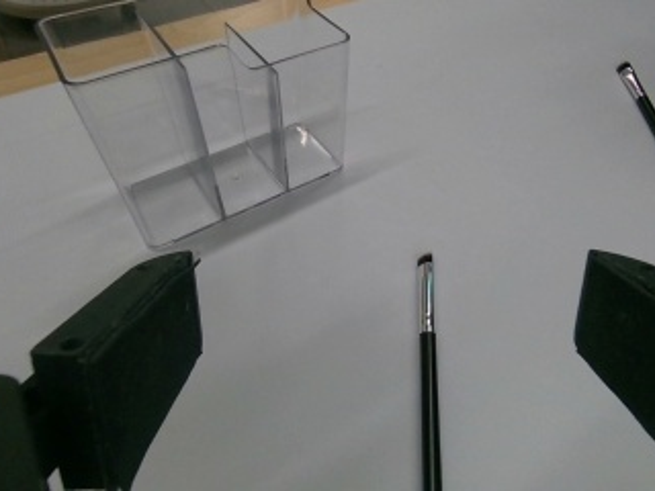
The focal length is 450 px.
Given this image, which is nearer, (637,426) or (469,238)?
(637,426)

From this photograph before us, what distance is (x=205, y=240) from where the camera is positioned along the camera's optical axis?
9.81 inches

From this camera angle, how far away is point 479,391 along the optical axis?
0.20m

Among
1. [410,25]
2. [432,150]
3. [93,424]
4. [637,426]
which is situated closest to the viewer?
[93,424]

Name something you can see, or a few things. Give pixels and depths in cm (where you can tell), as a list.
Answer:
- clear organizer (205, 123)
- thin black brush (430, 377): 19.7 cm

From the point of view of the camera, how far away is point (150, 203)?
221 mm

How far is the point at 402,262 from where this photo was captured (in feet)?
0.78

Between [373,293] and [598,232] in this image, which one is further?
[598,232]

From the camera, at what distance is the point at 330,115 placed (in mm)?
245

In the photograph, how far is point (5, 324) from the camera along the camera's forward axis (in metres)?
0.22

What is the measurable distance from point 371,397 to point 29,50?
1.82 m

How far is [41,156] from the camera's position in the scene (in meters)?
0.29

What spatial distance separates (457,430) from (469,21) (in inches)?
14.78

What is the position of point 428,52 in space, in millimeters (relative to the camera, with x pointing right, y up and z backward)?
(87, 165, -376)

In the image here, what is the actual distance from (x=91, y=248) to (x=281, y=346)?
12.2cm

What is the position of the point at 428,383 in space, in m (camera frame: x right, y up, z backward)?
(0.045, -0.061, -0.195)

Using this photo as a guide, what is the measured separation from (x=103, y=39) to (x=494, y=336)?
0.757 feet

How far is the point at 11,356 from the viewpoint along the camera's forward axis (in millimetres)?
207
